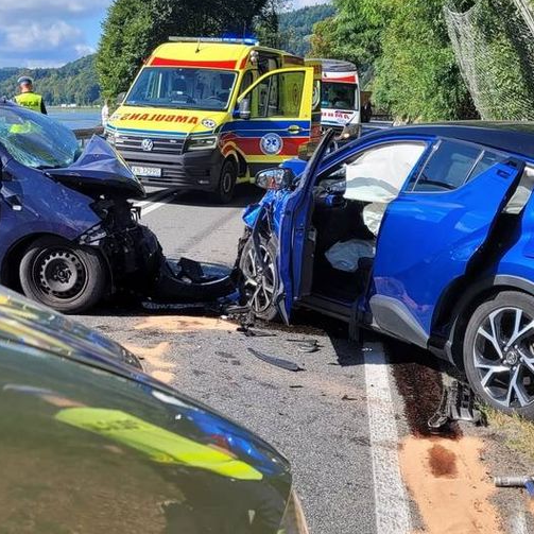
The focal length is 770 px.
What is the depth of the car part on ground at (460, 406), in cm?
423.0
